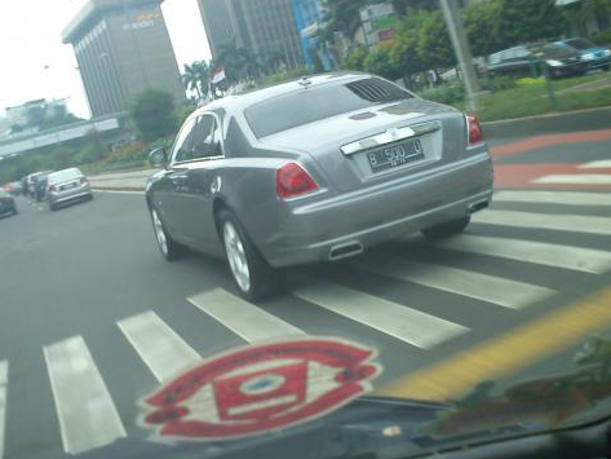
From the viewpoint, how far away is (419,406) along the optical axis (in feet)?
8.27

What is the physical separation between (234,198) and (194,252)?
148 inches

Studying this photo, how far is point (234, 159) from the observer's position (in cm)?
631

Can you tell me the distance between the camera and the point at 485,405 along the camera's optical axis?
2.44 meters

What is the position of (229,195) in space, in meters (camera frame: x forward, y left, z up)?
(6.26, 0.60, 0.26)

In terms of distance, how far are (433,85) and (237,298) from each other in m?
24.3

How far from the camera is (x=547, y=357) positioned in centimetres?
374

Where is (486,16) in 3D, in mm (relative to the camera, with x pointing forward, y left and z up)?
(36917, -8425, 9930)

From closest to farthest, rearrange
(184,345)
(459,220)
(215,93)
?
(184,345) → (459,220) → (215,93)

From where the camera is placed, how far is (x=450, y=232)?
7.29 meters

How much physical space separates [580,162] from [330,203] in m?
5.20

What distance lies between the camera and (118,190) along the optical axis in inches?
1272

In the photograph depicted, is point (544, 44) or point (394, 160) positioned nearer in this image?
point (394, 160)

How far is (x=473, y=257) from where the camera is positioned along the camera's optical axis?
20.6 ft

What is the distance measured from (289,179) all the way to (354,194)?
0.46 meters

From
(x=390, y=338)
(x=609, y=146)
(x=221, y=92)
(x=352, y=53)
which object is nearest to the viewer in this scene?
(x=390, y=338)

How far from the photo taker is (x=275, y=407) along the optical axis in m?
2.71

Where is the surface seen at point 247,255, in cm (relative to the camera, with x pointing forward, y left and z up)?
(616, 45, -20)

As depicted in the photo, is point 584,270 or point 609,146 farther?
point 609,146

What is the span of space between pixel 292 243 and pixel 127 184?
2925 cm

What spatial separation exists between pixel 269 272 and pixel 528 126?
9.32m

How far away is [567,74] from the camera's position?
2538cm

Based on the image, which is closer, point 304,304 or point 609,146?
point 304,304
